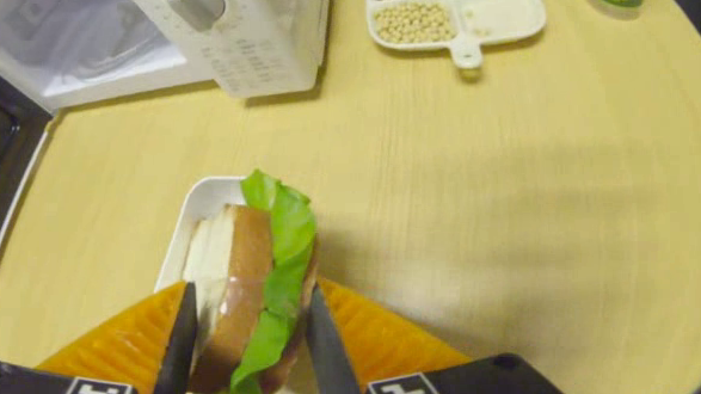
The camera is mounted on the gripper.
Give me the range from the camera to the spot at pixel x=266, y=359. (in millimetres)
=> 111 millimetres
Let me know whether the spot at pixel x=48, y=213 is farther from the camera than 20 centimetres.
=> yes
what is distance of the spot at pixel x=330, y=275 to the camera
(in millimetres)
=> 236 millimetres
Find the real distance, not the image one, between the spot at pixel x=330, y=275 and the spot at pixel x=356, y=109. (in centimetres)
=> 13.9 centimetres
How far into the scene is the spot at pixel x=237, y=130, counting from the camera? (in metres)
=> 0.308 metres
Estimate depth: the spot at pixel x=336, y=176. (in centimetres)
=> 26.6 centimetres
